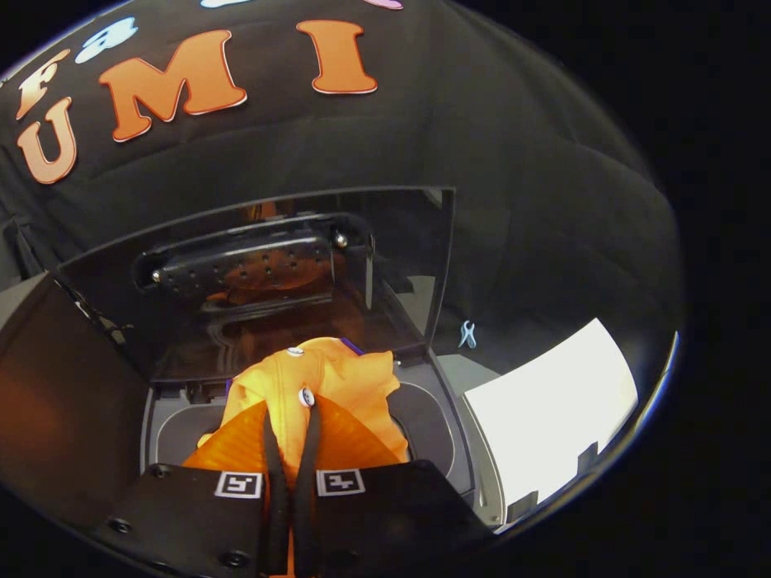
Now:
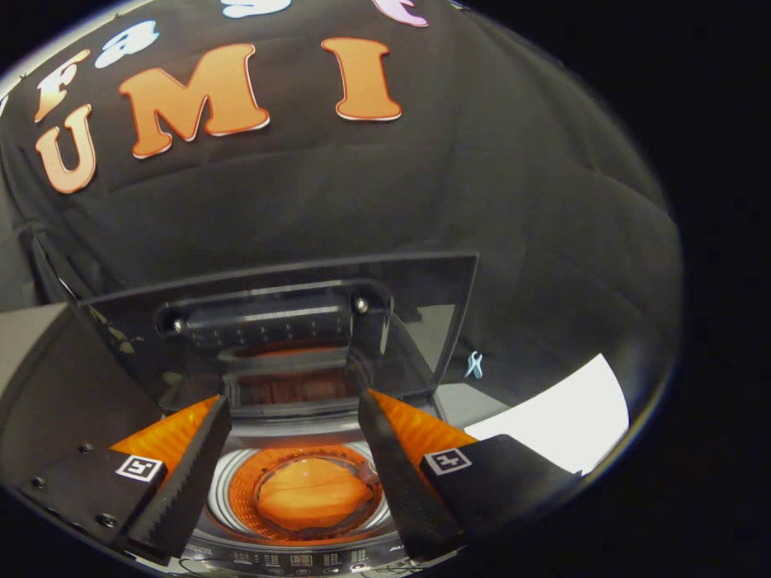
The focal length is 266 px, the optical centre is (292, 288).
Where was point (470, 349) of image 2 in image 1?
[461, 317]
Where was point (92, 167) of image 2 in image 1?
[73, 156]
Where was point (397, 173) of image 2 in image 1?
[376, 143]
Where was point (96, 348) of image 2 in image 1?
[82, 317]
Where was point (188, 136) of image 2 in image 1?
[167, 117]
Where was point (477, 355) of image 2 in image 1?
[469, 325]
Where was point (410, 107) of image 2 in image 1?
[386, 81]
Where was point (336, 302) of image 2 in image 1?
[314, 234]
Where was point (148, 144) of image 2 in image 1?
[128, 128]
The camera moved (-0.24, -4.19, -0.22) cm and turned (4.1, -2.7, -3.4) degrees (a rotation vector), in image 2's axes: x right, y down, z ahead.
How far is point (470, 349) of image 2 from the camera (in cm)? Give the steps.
Same point in image 1: (461, 317)
Lens distortion: too large to triangulate
Estimated depth ≈ 98.8 cm
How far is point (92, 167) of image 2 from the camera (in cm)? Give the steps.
Same point in image 1: (73, 156)
Lens distortion: too large to triangulate
Estimated depth ≈ 55.3 cm
